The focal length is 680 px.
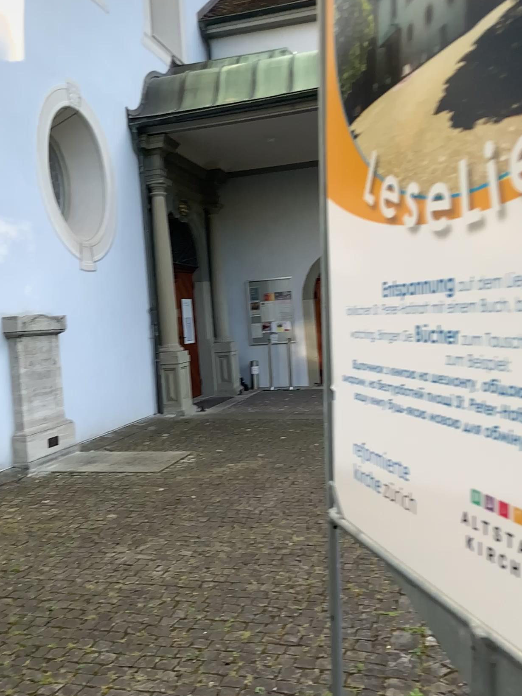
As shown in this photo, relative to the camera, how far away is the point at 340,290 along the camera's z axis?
106cm

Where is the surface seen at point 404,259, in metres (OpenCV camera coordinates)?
(0.19, -0.12, 0.89)

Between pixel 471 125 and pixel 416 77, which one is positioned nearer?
pixel 471 125

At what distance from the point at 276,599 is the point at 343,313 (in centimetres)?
260

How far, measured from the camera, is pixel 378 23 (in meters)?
0.94

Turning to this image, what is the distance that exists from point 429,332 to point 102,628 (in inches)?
109

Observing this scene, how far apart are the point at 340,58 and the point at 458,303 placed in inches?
18.7

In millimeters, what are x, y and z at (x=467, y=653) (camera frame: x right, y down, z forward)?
(239, 352, 795)

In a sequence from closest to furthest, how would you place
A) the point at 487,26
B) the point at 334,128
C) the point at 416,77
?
the point at 487,26 < the point at 416,77 < the point at 334,128

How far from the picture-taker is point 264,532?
4.44 meters

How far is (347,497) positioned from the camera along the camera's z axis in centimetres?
108

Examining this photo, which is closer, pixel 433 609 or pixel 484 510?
pixel 484 510

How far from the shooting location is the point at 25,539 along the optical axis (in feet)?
15.2

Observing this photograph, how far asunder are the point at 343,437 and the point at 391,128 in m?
0.48

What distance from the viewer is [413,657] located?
8.82ft

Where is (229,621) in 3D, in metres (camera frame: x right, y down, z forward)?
(-0.14, 1.24, 3.10)

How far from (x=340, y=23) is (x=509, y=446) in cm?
70

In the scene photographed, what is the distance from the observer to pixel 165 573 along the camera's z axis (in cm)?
377

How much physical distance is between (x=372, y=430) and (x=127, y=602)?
2.78 m

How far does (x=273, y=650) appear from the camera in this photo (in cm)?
280

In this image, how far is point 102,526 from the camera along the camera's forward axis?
4.82 meters

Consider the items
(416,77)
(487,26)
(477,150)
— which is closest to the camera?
(487,26)
